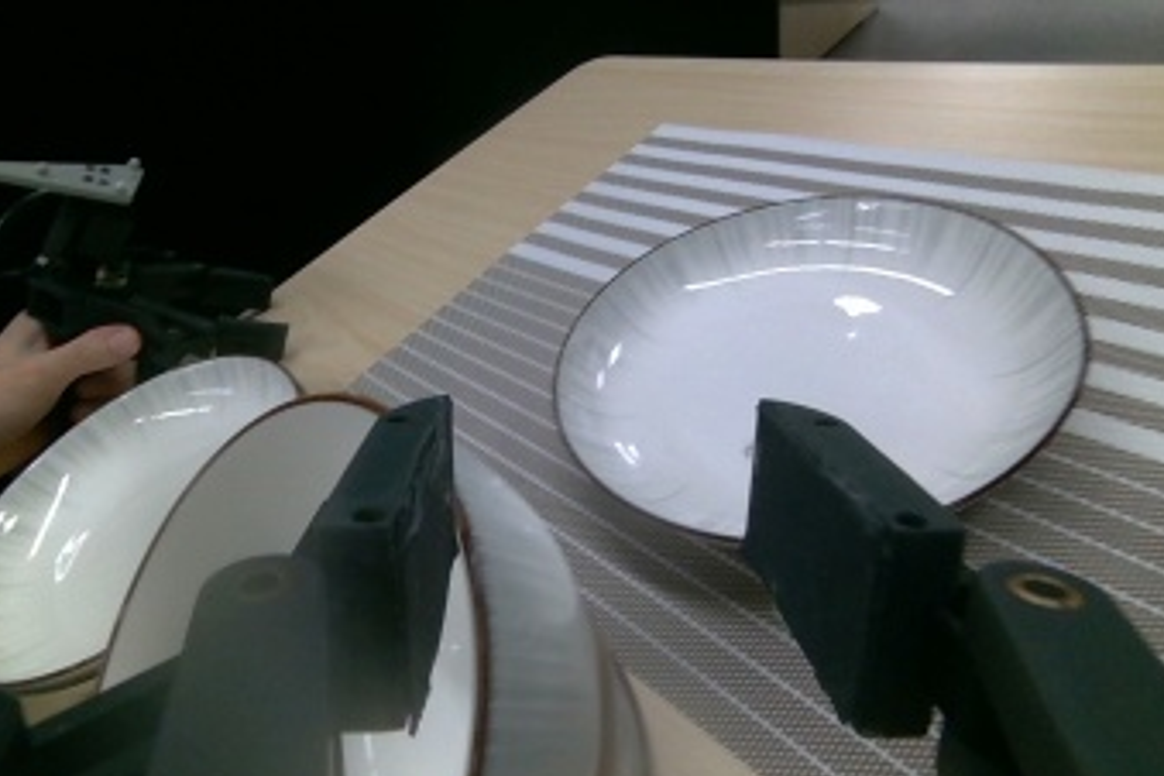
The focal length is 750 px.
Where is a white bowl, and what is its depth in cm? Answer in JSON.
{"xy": [863, 307], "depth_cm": 30.6}
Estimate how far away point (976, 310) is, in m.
0.27
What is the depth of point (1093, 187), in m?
0.32
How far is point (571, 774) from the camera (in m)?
0.11
